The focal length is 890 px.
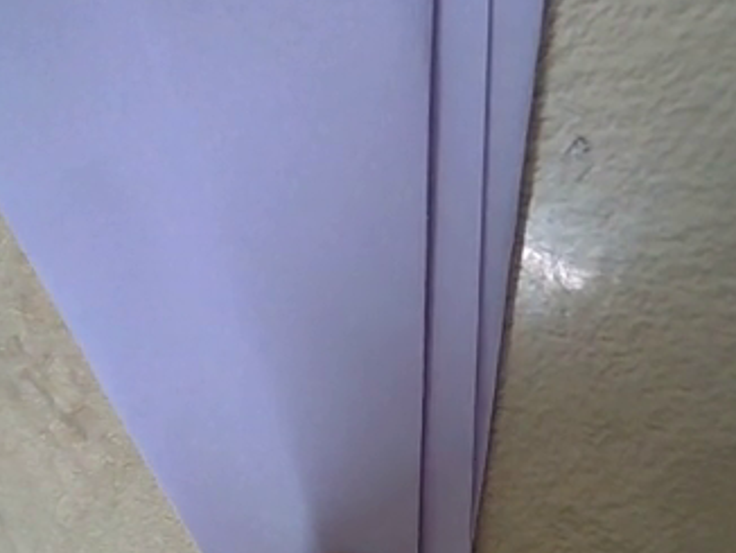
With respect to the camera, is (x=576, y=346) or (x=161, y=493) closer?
(x=576, y=346)

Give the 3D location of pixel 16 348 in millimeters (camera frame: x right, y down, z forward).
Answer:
(-50, 10, 122)

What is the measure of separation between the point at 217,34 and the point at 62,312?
4.9 cm

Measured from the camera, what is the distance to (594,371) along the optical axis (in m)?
0.066

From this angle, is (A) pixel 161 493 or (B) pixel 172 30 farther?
(A) pixel 161 493

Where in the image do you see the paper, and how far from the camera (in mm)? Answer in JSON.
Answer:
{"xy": [240, 86], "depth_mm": 79}

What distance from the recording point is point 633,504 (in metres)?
0.068

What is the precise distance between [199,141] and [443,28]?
0.098ft

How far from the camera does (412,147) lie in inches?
2.73

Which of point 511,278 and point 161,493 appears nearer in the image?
point 511,278

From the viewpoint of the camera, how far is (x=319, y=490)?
0.089 meters

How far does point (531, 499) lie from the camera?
7.4 centimetres

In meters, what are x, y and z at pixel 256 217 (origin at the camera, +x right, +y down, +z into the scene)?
(-0.011, -0.005, 0.083)

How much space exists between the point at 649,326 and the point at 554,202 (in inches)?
0.42

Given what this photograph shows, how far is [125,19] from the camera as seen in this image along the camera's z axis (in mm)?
86

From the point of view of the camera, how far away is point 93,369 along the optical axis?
0.111 metres

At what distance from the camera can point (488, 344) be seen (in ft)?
0.233
